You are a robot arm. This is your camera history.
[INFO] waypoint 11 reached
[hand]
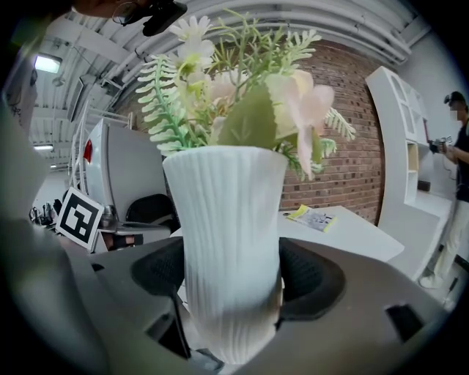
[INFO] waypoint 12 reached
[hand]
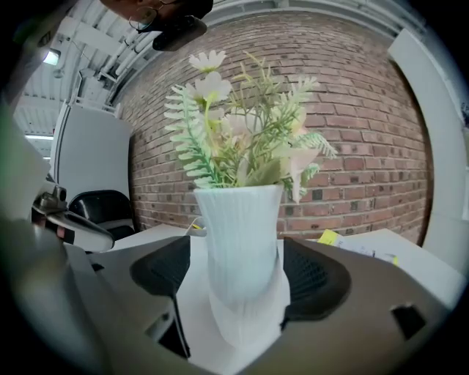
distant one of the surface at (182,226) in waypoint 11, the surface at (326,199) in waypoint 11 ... surface at (326,199) in waypoint 11
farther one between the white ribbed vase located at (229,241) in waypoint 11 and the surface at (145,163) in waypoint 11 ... surface at (145,163) in waypoint 11
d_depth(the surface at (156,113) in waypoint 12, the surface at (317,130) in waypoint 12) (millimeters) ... 253
